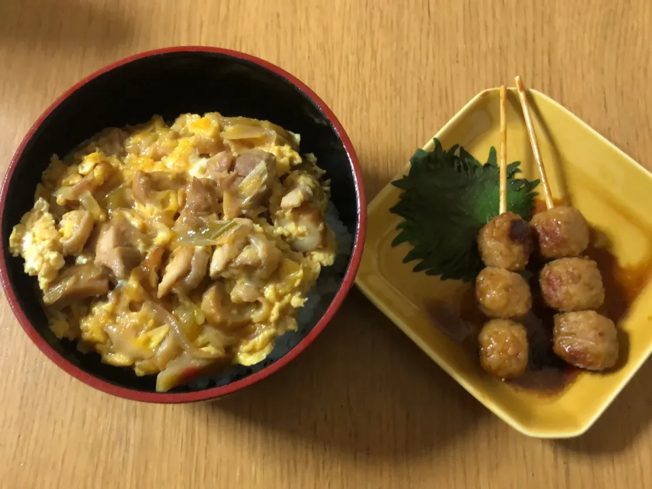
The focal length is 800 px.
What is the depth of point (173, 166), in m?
0.34
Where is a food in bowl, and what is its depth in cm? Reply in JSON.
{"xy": [178, 243], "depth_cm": 32.4}
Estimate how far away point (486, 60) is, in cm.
40.9
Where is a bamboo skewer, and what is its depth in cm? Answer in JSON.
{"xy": [534, 141], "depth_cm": 38.6}
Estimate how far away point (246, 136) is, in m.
0.34
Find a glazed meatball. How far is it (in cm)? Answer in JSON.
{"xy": [585, 339], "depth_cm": 35.5}
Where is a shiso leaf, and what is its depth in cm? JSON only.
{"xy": [454, 208], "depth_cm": 39.5}
